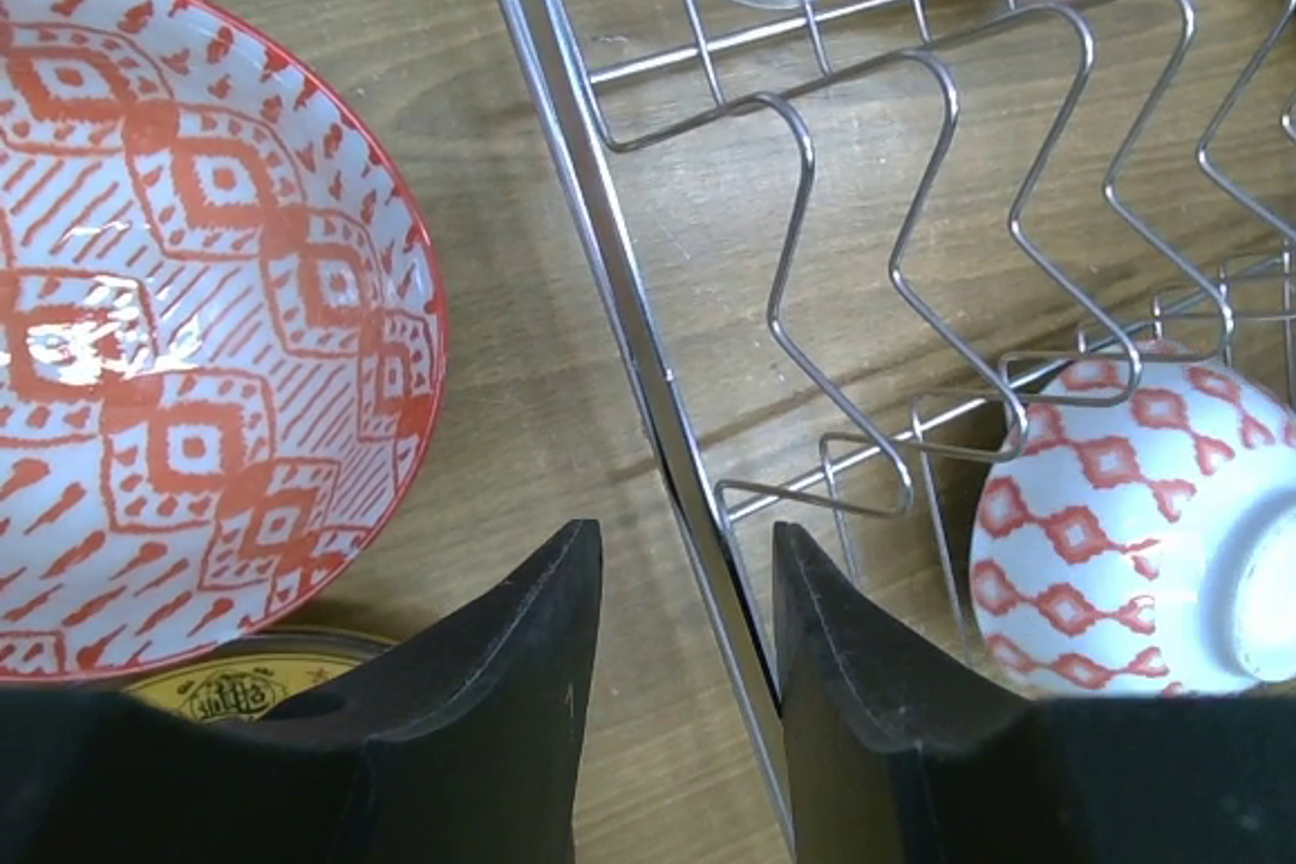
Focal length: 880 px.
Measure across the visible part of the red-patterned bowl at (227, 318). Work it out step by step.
Real size ≈ 10.7 cm
Edges: (222, 12), (222, 641)
Size in pixels = 641 - 12 = 629 px
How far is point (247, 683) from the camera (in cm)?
20.5
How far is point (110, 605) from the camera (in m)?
0.16
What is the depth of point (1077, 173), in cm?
28.2
